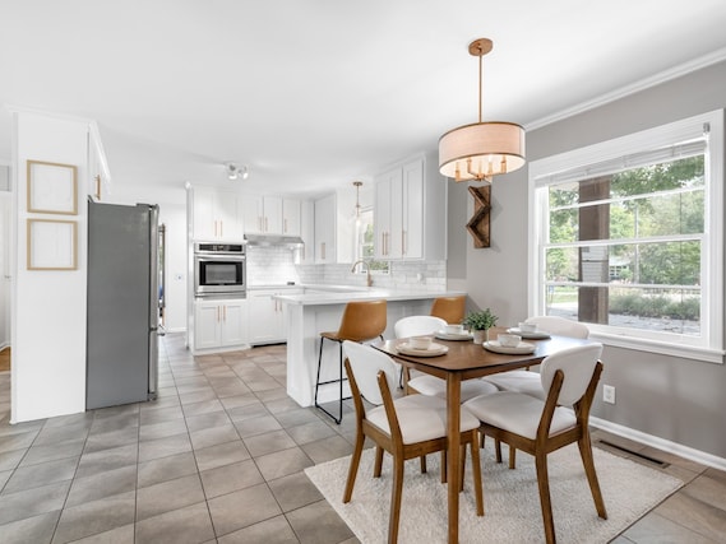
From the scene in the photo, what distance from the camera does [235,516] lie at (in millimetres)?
1895

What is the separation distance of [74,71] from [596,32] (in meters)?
3.22

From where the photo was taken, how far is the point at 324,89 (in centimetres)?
279

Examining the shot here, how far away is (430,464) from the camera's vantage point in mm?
2358

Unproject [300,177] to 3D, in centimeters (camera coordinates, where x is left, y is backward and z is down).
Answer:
(86, -530, -131)

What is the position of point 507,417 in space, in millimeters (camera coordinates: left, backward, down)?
(-692, -1822, 697)

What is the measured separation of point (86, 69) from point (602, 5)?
10.0 feet

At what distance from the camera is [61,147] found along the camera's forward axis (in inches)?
126

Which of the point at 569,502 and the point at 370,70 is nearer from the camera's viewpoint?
the point at 569,502

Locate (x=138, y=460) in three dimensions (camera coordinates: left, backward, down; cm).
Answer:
(143, -245, 121)

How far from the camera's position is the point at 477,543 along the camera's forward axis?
1667mm

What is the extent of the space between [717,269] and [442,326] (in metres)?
1.70

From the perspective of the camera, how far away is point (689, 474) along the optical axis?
2.23 metres

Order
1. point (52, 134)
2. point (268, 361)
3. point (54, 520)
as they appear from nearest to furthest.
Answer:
1. point (54, 520)
2. point (52, 134)
3. point (268, 361)

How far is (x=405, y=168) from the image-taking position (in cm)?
439

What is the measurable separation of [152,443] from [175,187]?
431 cm

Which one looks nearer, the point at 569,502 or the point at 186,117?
the point at 569,502

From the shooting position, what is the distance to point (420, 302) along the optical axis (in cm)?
404

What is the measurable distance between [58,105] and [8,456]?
2.57 metres

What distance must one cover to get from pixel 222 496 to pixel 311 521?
0.55 m

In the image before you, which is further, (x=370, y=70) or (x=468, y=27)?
(x=370, y=70)

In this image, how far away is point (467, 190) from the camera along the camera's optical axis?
3.94m

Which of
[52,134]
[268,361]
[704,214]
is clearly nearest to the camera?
[704,214]
